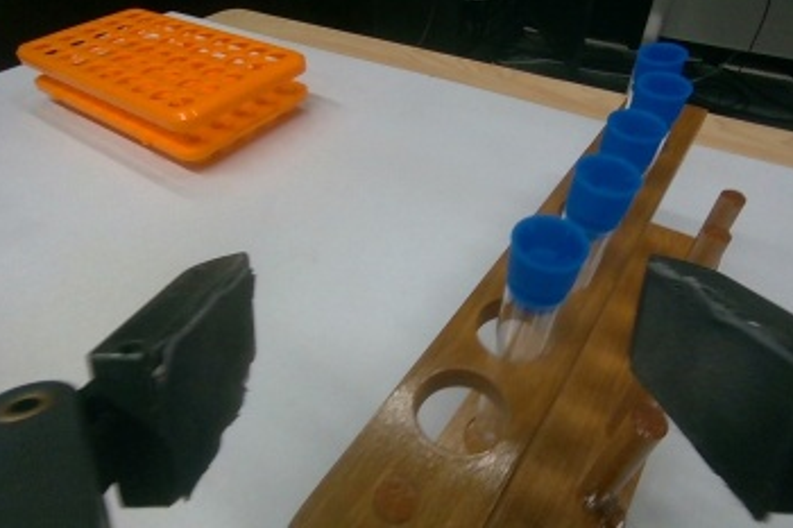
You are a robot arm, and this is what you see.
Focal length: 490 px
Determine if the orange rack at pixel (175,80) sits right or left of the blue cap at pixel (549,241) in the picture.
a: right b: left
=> b: left
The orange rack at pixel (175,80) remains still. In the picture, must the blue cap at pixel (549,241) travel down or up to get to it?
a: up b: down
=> a: up
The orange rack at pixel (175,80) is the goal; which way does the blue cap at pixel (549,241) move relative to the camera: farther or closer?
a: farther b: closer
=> a: farther
